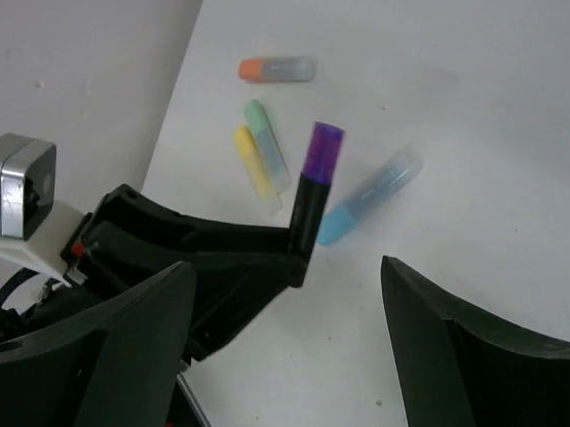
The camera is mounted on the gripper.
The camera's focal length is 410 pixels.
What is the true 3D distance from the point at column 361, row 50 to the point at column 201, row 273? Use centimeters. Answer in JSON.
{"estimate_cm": 26.5}
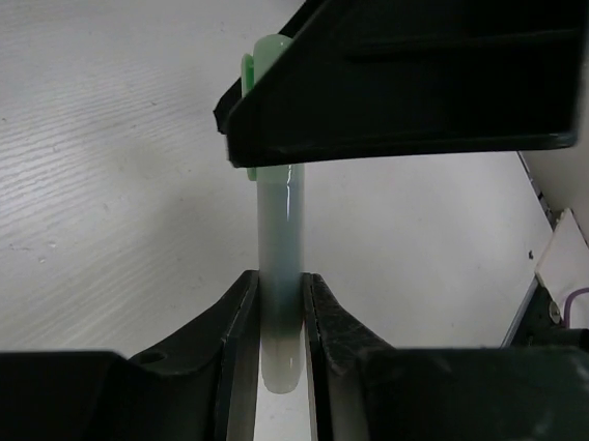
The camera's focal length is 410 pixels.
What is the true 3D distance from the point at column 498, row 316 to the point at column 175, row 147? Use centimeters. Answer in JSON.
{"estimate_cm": 39.1}
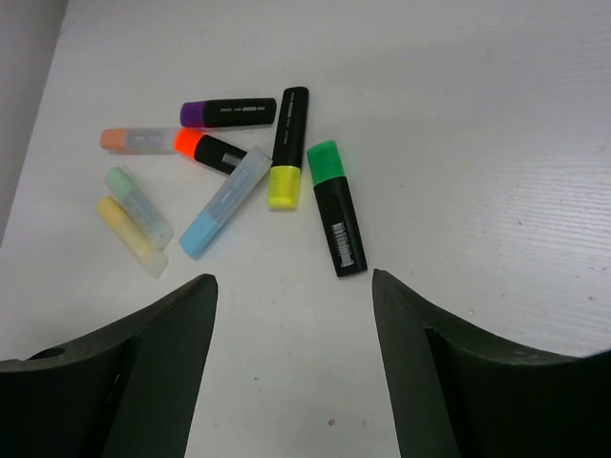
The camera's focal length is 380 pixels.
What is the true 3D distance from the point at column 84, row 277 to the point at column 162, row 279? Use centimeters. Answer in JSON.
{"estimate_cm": 12.5}
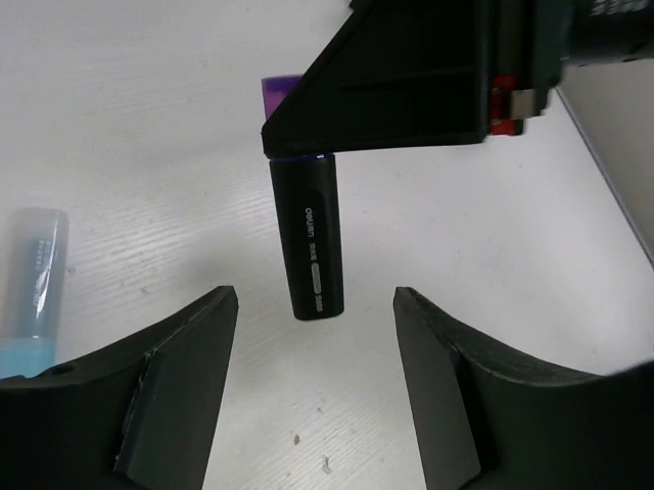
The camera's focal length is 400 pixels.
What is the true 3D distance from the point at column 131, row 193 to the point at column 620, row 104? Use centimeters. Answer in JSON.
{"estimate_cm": 67.0}
